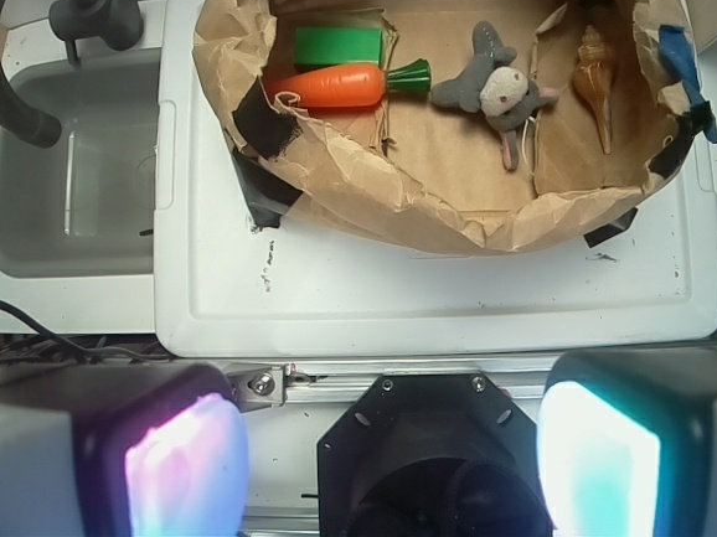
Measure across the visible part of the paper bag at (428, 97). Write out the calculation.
Real size ~ 22.4 cm
Opposite edges: (207, 97), (686, 97)
Size in pixels = 686 - 207 = 479 px
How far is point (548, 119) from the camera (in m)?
0.287
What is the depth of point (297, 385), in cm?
29.3
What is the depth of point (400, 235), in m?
0.183
